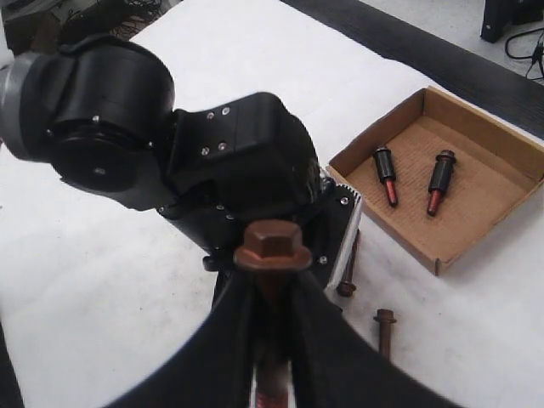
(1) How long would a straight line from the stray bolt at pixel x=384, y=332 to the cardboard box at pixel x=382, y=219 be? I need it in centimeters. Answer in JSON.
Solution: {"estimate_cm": 10.4}
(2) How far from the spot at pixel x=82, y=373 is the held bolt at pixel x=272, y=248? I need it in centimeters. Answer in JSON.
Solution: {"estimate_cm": 44.0}
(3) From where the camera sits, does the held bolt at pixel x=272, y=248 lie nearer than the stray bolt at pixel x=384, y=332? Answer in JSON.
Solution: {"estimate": true}
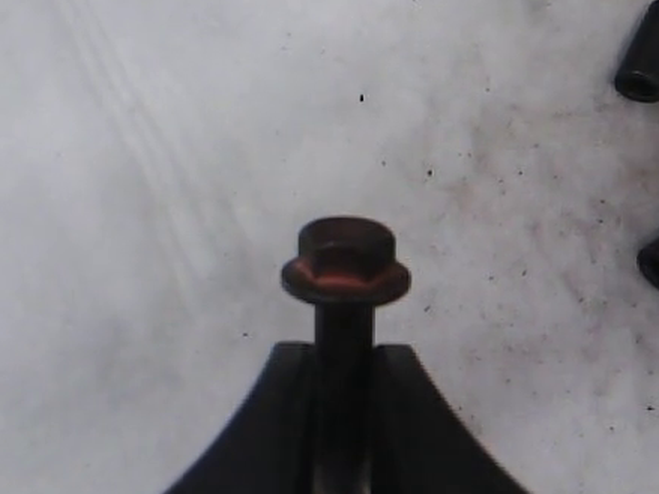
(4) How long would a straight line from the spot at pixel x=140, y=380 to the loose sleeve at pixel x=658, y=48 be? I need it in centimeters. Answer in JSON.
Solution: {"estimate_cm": 19.9}
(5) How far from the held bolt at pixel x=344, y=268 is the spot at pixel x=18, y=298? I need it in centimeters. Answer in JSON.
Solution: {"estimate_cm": 15.1}
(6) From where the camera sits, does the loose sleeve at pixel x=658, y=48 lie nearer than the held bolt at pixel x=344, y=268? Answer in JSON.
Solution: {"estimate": false}
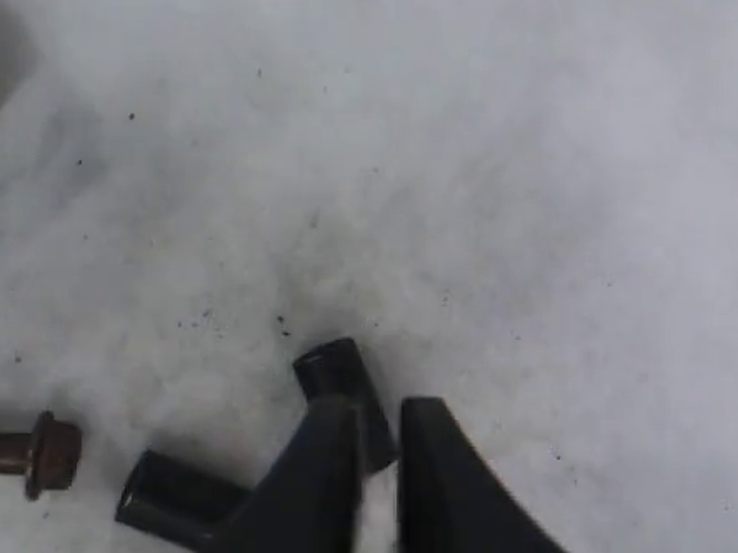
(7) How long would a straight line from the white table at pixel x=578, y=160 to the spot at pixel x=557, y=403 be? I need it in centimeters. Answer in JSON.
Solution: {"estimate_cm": 7.4}
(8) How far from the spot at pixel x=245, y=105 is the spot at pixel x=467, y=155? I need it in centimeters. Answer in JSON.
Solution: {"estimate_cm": 6.7}
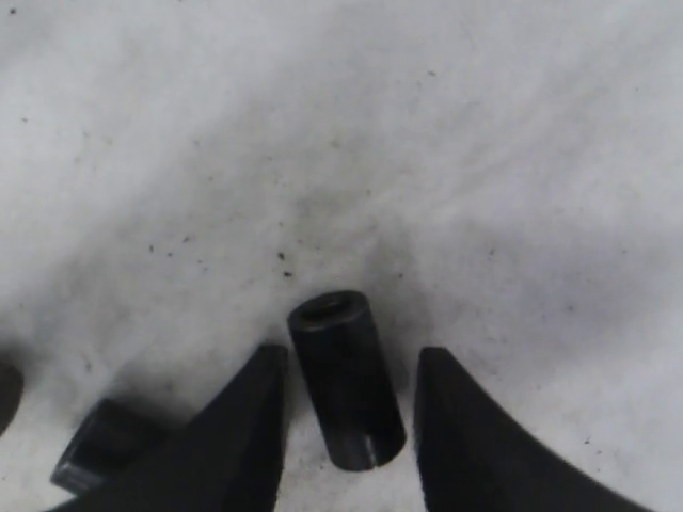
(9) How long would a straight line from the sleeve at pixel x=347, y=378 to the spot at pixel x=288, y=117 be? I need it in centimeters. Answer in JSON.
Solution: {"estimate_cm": 5.5}
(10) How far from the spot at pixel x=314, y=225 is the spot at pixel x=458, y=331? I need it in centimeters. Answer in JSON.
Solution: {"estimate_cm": 4.4}
